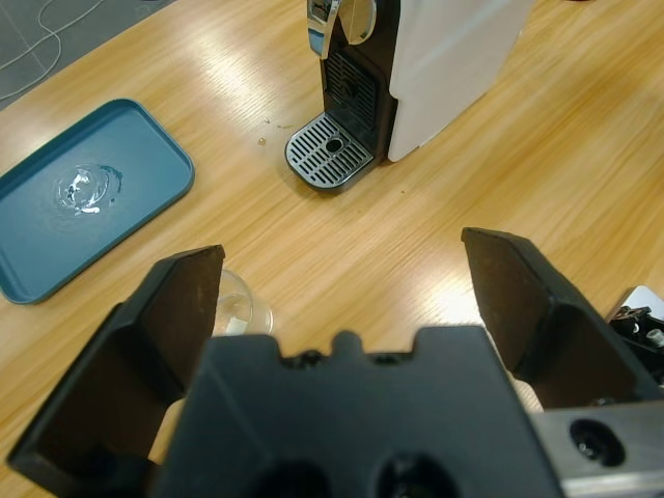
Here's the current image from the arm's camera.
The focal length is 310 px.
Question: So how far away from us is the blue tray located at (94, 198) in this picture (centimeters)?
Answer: 35.2 centimeters, roughly.

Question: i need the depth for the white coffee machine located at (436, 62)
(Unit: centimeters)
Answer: Approximately 25.2 centimeters.

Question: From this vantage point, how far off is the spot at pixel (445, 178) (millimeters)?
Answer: Estimated at 357 millimeters.

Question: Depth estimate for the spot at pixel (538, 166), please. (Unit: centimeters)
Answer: Around 36.0 centimeters.

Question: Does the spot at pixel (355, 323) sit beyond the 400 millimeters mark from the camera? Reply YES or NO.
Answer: NO

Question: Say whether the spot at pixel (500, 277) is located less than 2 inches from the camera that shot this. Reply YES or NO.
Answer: NO

